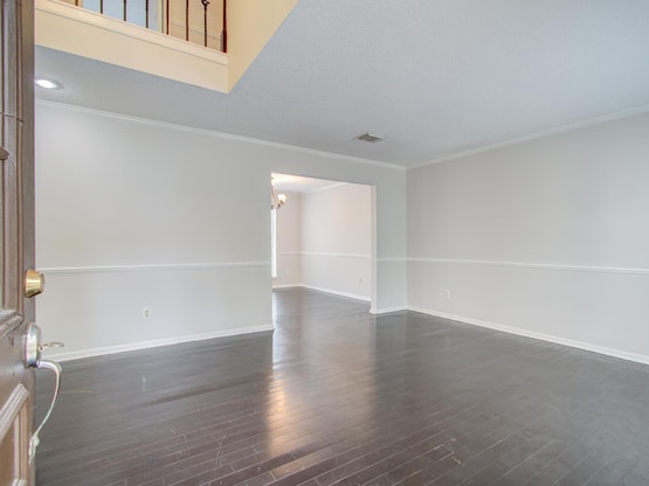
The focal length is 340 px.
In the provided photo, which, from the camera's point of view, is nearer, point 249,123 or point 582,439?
point 582,439

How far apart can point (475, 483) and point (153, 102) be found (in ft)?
12.1

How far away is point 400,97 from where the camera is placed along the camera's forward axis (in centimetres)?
306

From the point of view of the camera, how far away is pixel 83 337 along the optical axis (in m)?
3.24

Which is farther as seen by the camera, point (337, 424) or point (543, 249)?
point (543, 249)

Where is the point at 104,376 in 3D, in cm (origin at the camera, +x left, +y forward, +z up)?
(188, 281, -115)

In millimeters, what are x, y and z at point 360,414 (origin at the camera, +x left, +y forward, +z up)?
(-240, 2326, -1165)

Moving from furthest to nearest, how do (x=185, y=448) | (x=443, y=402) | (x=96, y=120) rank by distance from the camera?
(x=96, y=120) > (x=443, y=402) > (x=185, y=448)

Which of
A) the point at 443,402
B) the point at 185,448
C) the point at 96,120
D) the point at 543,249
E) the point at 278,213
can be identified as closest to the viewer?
the point at 185,448

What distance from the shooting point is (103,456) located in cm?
181

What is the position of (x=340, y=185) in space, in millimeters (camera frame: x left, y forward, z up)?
(-339, 7466, 1266)

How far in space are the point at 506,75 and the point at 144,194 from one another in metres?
3.54

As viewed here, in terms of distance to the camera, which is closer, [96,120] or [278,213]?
[96,120]

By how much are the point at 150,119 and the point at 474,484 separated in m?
4.06

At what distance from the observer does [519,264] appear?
173 inches

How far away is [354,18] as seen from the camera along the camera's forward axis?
2.01 meters

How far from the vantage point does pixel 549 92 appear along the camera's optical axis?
3.06 metres

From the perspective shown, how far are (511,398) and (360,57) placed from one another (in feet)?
8.95

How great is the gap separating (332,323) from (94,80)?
152 inches

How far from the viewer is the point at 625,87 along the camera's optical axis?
9.79 ft

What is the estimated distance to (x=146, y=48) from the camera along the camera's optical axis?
2539 mm

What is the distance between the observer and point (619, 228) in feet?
11.8

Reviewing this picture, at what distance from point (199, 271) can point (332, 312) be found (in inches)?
96.7
